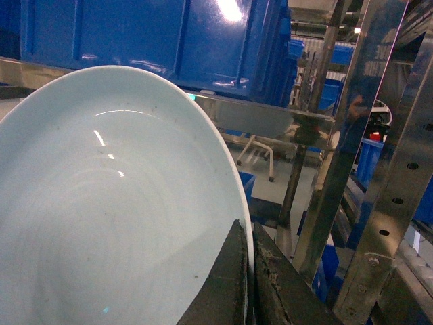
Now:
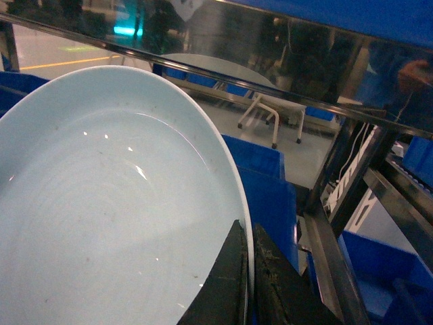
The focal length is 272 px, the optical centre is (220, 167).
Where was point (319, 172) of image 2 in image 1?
[286, 189]
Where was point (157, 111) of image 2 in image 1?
moved
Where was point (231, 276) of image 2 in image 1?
on the gripper
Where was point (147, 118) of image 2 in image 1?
moved
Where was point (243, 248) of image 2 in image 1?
on the gripper
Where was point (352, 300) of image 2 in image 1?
hidden
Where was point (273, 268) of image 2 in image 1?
on the gripper
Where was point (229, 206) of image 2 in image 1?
moved
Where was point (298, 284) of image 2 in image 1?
on the gripper
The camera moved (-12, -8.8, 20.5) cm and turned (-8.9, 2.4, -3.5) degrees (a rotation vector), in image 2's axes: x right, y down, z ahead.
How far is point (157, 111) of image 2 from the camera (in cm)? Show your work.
Match in image 1: it moved, so can't triangulate
Estimated depth ≈ 12.7 cm
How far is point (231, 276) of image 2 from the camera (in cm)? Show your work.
Match in image 1: it moves with the camera, so can't triangulate
Estimated depth ≈ 7.1 cm
